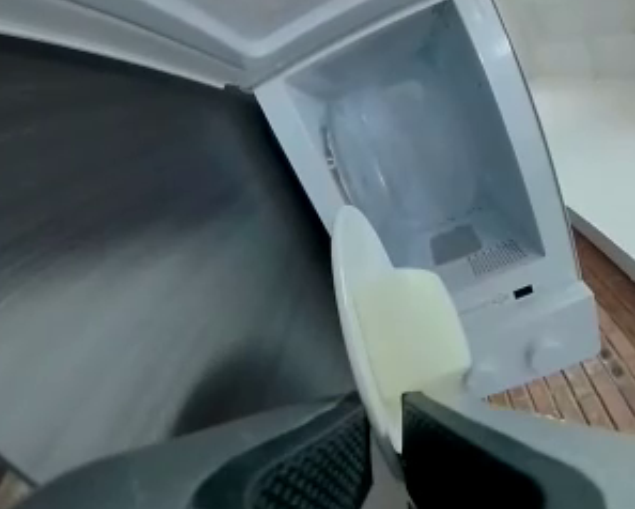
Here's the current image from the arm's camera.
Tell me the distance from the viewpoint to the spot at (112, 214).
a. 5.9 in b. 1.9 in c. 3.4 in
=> a. 5.9 in
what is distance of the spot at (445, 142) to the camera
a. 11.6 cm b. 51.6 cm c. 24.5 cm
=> b. 51.6 cm
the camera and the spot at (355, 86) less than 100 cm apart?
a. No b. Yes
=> b. Yes
